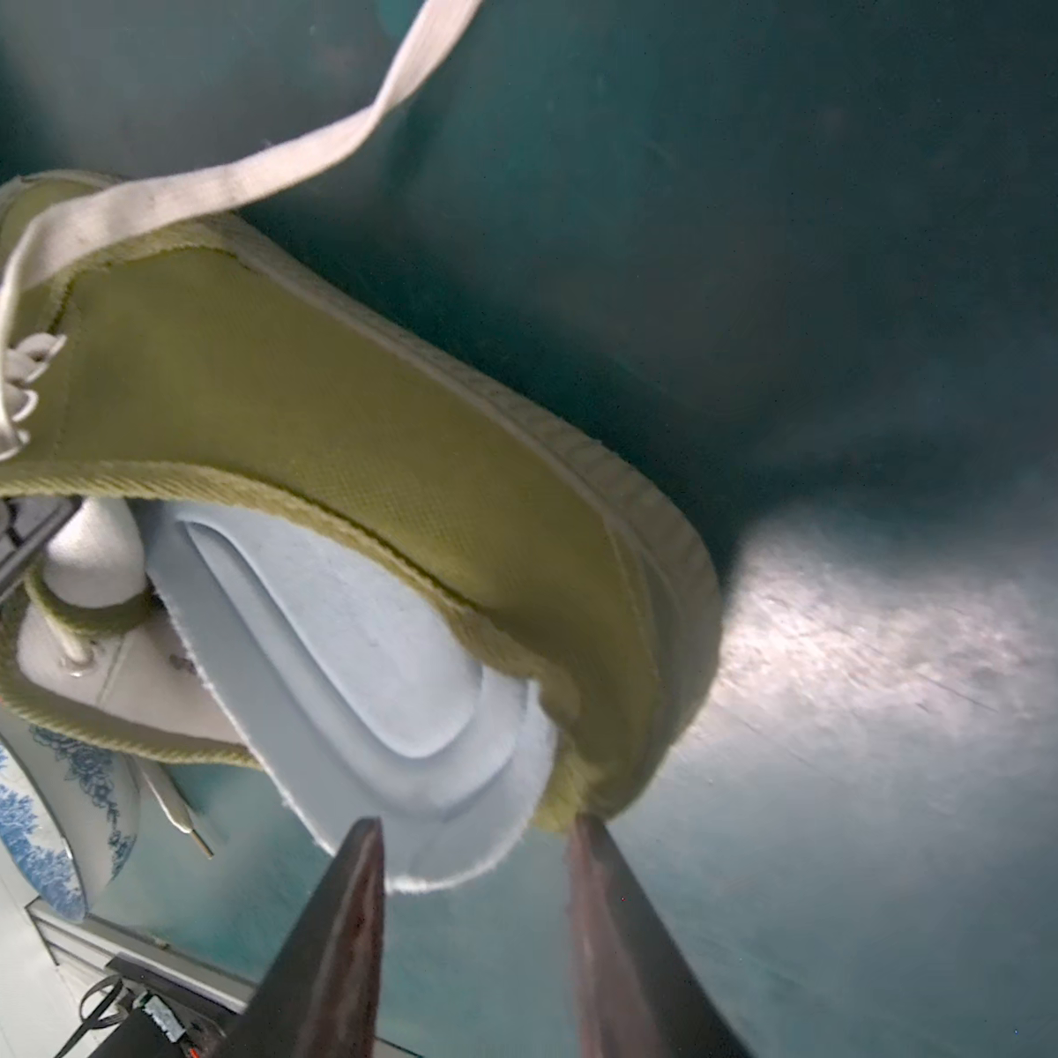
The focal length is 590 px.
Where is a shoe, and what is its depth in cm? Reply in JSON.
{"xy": [444, 604], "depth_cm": 9.7}
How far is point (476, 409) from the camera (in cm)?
11.2
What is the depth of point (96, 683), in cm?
15.8
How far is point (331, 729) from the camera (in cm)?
13.6
